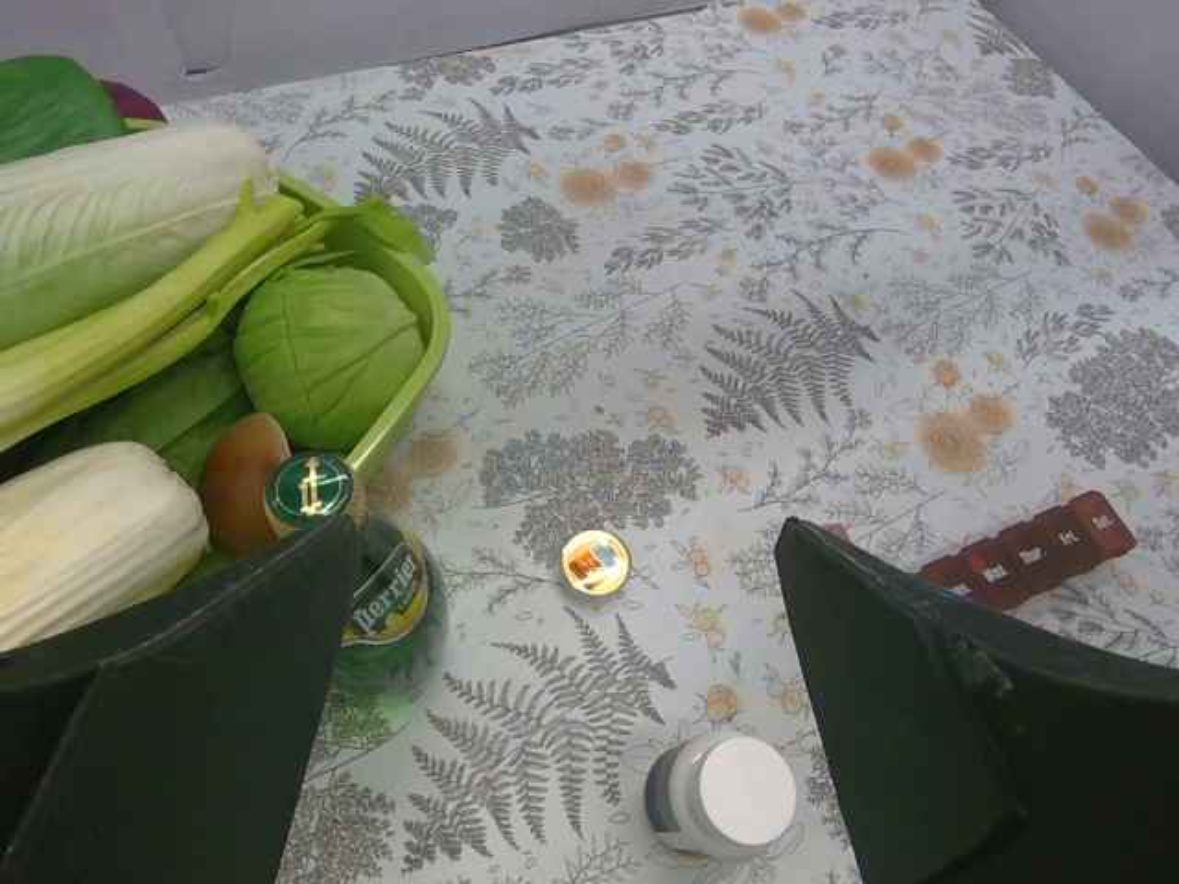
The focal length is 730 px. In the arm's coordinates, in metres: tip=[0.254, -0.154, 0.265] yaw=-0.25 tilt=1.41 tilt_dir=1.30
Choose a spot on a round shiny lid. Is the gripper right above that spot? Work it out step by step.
Round shiny lid: at (747, 781)
Spot straight below the gripper: (508, 734)
Error right in the picture ≈ 0.089 m
Error up in the picture ≈ -0.029 m
Picture right, in the arm's axes = (cos(yaw), sin(yaw)) = (cos(-0.25), sin(-0.25)) = (0.969, -0.247)
Picture up, in the arm's axes = (-sin(yaw), cos(yaw)) = (0.247, 0.969)
Move = error right * picture right + error up * picture up = 0.089 * (0.969, -0.247) + (-0.029) * (0.247, 0.969) = (0.079, -0.050) m
Goal = tip + move = (0.254, -0.154) + (0.079, -0.050) = (0.333, -0.204) m
Length of the move = sqrt(0.079^2 + (-0.050)^2) = 0.093 m
Lined up (within 0.02 m)? 0.093 >= 0.02, so no
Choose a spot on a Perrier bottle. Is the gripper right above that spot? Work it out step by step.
Perrier bottle: at (395, 634)
Spot straight below the gripper: (508, 734)
Error right in the picture ≈ -0.049 m
Error up in the picture ≈ 0.019 m
Picture right, in the arm's axes = (cos(yaw), sin(yaw)) = (cos(-0.25), sin(-0.25)) = (0.969, -0.247)
Picture up, in the arm's axes = (-sin(yaw), cos(yaw)) = (0.247, 0.969)
Move = error right * picture right + error up * picture up = -0.049 * (0.969, -0.247) + 0.019 * (0.247, 0.969) = (-0.043, 0.031) m
Goal = tip + move = (0.254, -0.154) + (-0.043, 0.031) = (0.211, -0.123) m
Length of the move = sqrt((-0.043)^2 + 0.031^2) = 0.053 m
Lined up (within 0.02 m)? 0.053 >= 0.02, so no
